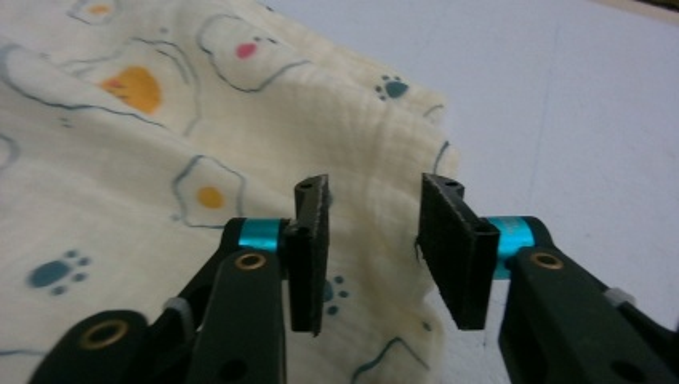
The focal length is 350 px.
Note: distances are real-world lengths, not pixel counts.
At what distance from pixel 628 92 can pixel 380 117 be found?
0.167m

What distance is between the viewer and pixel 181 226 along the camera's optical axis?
0.101m

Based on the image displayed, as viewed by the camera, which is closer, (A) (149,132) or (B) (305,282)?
(B) (305,282)

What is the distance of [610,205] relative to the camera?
145 mm

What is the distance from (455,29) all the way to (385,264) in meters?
0.170

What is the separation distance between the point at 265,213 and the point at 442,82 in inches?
4.83

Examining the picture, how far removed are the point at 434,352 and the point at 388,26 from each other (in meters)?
0.175

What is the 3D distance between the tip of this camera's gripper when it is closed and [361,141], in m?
0.023

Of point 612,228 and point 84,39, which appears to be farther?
point 84,39

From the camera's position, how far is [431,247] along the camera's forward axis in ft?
0.302

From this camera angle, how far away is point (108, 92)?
13.9 cm

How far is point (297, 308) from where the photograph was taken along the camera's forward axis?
0.247 feet

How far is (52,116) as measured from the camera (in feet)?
0.377

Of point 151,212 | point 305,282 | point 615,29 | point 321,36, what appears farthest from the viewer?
point 615,29

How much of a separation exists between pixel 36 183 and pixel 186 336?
8.1 centimetres

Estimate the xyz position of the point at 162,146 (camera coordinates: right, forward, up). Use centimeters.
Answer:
(-5.7, 11.2, 1.5)

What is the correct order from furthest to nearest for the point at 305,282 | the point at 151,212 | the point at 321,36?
the point at 321,36
the point at 151,212
the point at 305,282

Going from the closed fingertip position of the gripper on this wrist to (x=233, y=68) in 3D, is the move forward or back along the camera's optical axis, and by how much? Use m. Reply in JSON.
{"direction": "forward", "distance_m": 0.022}

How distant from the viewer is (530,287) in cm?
6.1

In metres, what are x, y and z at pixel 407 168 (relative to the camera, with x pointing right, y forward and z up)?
(0.022, 0.111, 0.007)

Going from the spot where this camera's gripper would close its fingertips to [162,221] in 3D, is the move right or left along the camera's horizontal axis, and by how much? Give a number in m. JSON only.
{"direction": "left", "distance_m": 0.060}

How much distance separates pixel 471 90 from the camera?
178 millimetres

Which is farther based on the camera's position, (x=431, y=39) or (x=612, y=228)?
(x=431, y=39)

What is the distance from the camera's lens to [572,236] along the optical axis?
0.135 m

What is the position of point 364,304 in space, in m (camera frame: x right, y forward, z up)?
(0.007, 0.099, -0.032)

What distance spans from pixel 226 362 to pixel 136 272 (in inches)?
2.42

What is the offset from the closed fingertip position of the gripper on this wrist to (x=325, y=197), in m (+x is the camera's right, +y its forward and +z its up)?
(-0.012, -0.019, 0.005)
